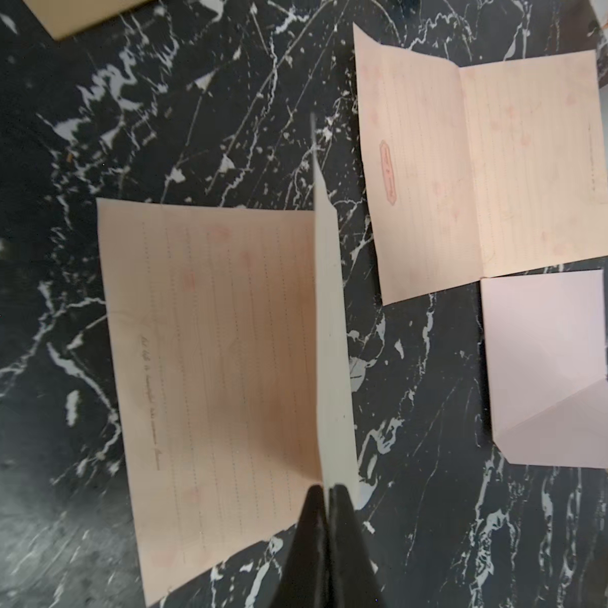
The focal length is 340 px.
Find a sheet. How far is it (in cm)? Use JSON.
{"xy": [215, 292], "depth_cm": 14.6}
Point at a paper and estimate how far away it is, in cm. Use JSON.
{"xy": [553, 393], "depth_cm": 30.6}
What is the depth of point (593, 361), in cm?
35.7
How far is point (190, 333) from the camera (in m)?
0.141
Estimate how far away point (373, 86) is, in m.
0.198
